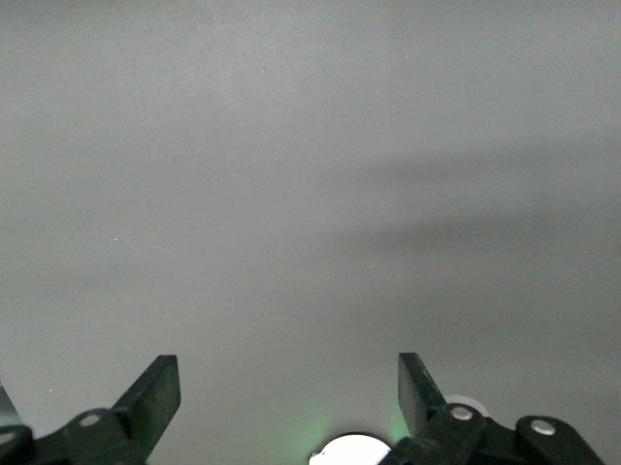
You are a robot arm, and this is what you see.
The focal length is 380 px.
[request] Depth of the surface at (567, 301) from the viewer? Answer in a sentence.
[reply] The distance from the camera to the surface at (567, 301) is 56.9 centimetres.
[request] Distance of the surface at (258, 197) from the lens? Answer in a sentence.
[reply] From where the picture was taken, the surface at (258, 197) is about 54.4 centimetres away.
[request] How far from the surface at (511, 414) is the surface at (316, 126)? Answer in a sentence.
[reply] The surface at (511, 414) lies at a distance from the surface at (316, 126) of about 59.5 centimetres.
